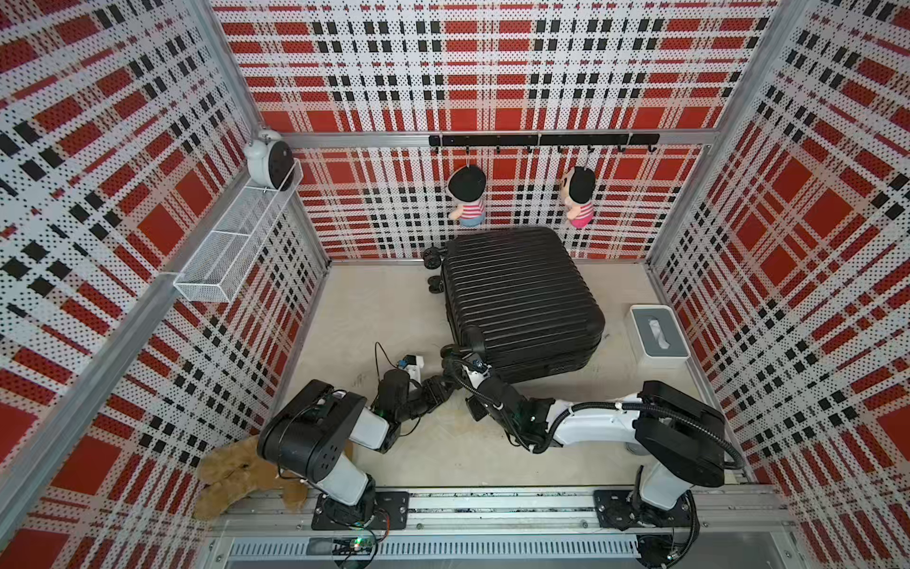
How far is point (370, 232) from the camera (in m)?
1.193
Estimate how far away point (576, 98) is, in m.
0.859
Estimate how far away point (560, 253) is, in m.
0.984
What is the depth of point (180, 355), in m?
0.674
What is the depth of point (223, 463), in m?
0.715
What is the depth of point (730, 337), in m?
0.914
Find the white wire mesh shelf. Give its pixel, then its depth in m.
(217, 272), 0.697 m
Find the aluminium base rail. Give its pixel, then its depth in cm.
(409, 527), 74.4 cm
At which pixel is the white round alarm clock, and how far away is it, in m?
(270, 159), 0.794 m
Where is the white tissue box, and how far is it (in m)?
(656, 335), 0.979 m
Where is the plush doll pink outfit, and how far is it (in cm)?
(578, 184), 96.3 cm
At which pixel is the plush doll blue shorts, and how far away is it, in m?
(466, 183), 0.941 m
